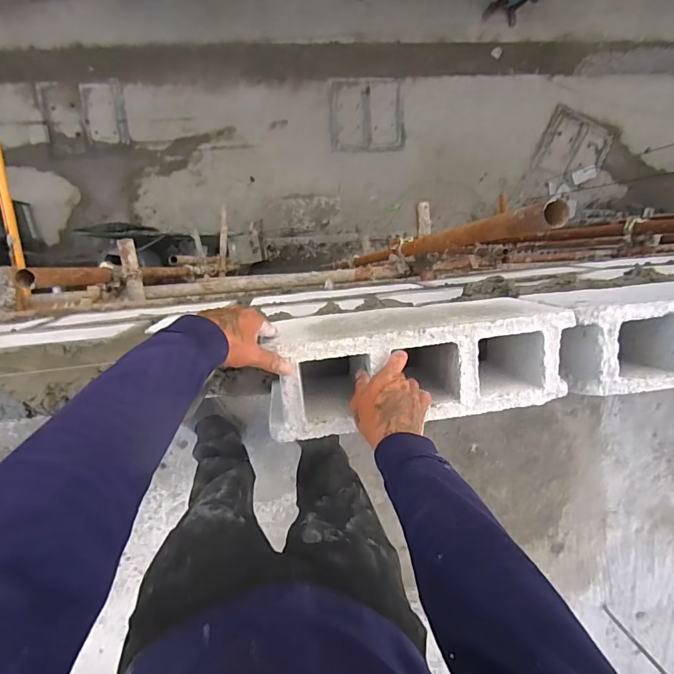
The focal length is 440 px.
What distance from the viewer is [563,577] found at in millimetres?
1306

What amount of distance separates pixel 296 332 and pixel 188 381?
0.710 feet

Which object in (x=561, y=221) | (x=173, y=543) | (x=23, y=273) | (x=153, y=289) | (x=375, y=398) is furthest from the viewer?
(x=153, y=289)

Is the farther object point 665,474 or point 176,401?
point 665,474

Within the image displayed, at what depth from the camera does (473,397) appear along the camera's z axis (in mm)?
558

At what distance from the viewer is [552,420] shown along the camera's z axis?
1.26 meters

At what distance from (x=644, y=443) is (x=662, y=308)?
0.93 meters

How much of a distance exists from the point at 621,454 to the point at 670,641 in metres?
0.66

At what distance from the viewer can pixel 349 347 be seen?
0.52 m

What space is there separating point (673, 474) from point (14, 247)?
300.6cm

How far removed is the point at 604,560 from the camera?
1.34m

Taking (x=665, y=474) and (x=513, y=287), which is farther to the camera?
(x=665, y=474)

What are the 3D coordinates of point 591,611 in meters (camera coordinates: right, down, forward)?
(0.770, 0.831, 1.334)

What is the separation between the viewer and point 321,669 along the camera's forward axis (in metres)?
0.27

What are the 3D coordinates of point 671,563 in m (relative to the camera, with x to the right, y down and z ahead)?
(1.032, 0.699, 1.361)

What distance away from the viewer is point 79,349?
0.67 meters

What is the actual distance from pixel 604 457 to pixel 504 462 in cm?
30.4

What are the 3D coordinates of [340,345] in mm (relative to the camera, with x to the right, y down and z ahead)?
(4, 11, 522)

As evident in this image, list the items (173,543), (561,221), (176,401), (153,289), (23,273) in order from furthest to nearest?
(153,289) > (23,273) > (561,221) > (173,543) > (176,401)

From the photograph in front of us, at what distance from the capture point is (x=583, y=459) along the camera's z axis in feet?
4.22

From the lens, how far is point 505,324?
54.3cm

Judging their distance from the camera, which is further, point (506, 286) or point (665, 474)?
point (665, 474)

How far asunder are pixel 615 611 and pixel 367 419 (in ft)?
4.66
